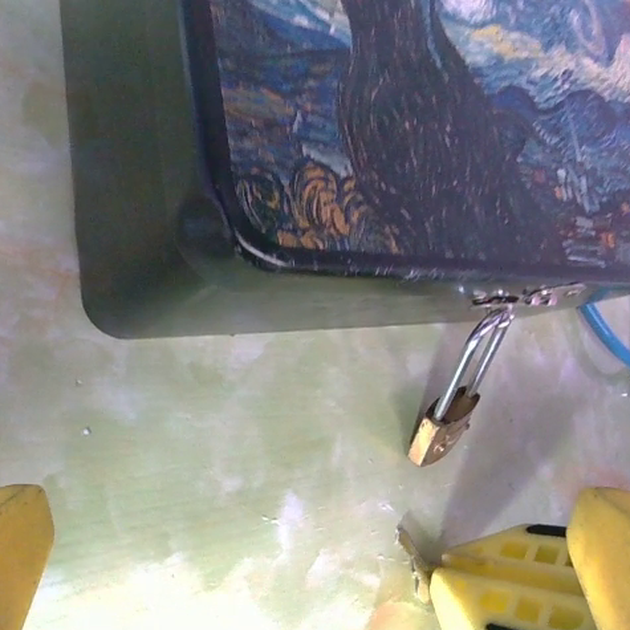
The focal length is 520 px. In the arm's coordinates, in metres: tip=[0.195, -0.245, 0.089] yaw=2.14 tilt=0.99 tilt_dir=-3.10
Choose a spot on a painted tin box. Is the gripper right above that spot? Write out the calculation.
Painted tin box: pixel (437, 120)
Going straight down, the gripper lands at: (151, 476)
Offset right in the picture ~ 0.028 m
Offset up in the picture ~ 0.084 m
Picture right, in the arm's axes = (cos(yaw), sin(yaw)) = (cos(2.14), sin(2.14)) = (-0.539, 0.842)
Picture up, in the arm's axes = (-sin(yaw), cos(yaw)) = (-0.842, -0.539)
Move = offset right * picture right + offset up * picture up = 0.028 * (-0.539, 0.842) + 0.084 * (-0.842, -0.539) = (-0.086, -0.022) m
Target = tip + move = (0.195, -0.245) + (-0.086, -0.022) = (0.109, -0.267) m
Distance to move = sqrt((-0.086)**2 + (-0.022)**2) = 0.089 m
Lined up (within 0.02 m)? 0.089 >= 0.02, so no
